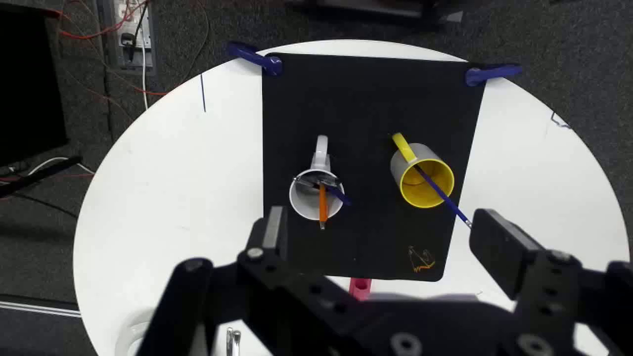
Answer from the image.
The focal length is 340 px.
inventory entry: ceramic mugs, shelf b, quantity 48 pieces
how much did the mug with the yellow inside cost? can't tell from the photo
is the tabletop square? no, it's rounded
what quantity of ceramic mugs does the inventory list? the inventory lists 48 pieces.
Please give distance of the white-lined mug at [306, 199] from the blue pencil at [446, 199]. A rough figure will do. 9 inches.
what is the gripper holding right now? nothing that i can see
